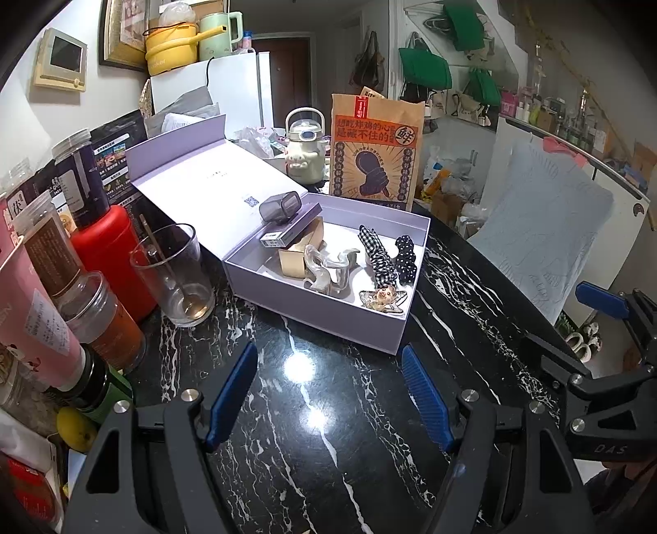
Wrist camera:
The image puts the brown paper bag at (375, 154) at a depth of 14.9 in.
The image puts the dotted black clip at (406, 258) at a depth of 13.4 in.
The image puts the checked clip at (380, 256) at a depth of 12.3 in.
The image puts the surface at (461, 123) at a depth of 69.8 in.
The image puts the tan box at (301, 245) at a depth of 13.0 in.
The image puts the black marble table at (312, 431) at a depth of 7.9 in.
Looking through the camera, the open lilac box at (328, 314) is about 10.4 in away.
